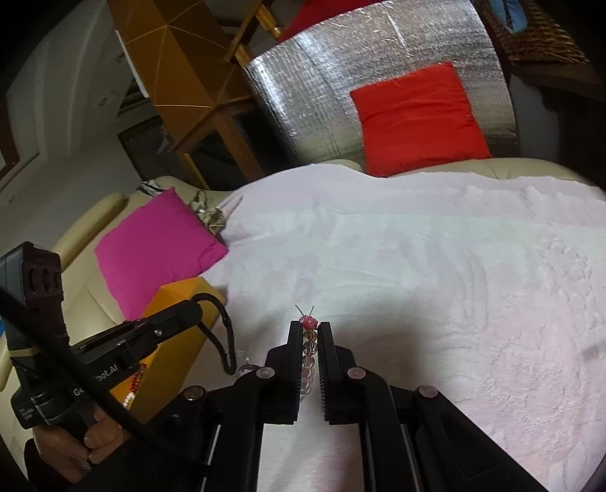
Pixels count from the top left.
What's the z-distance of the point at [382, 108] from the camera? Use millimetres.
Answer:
I'd say 613 millimetres.
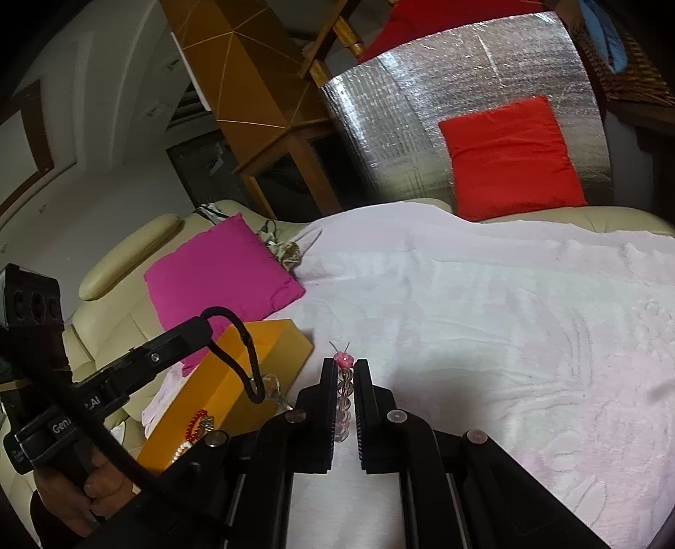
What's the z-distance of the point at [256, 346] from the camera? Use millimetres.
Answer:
I'd say 496 millimetres.
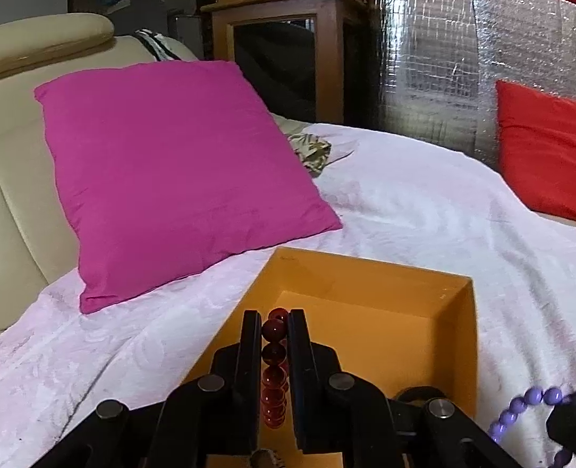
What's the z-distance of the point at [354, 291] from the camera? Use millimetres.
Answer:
I'd say 323 millimetres.
